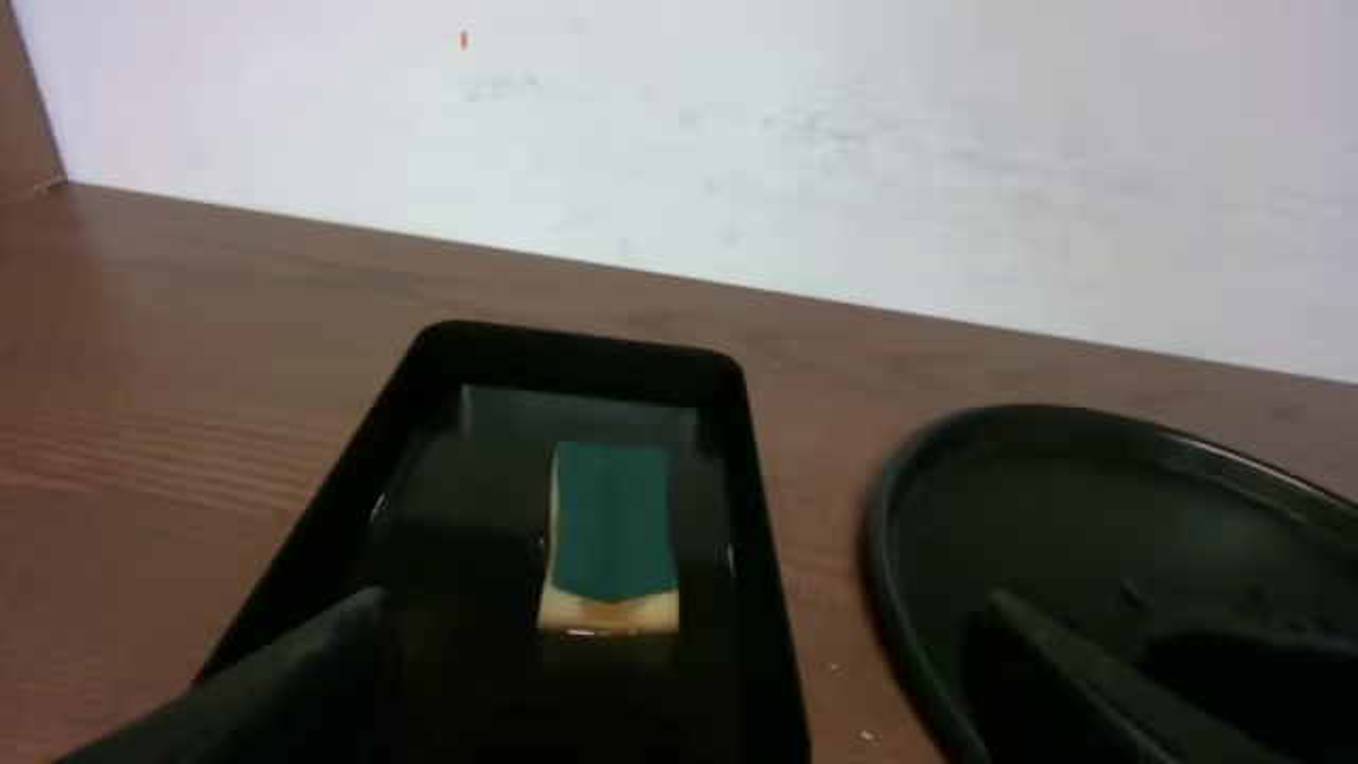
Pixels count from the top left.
Please work out how wide the dark green sponge is. Answer in cm. No need to be exact. Answer in JSON.
Answer: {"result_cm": 5}
Estimate the distance between the camera and the dark green sponge. Answer in cm. No need to be exact. Answer in JSON.
Answer: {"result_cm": 28}
